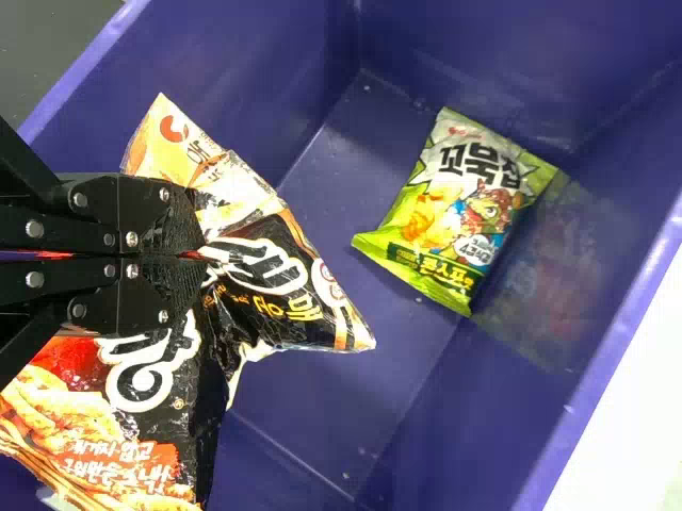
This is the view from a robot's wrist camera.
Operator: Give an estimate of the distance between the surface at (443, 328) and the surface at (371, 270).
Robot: Approximately 8.3 centimeters.
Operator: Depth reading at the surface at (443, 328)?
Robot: About 37.8 centimeters from the camera.
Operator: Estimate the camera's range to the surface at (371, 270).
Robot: It's roughly 39.0 centimeters from the lens.
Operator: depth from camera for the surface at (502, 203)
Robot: 37.0 centimeters from the camera.
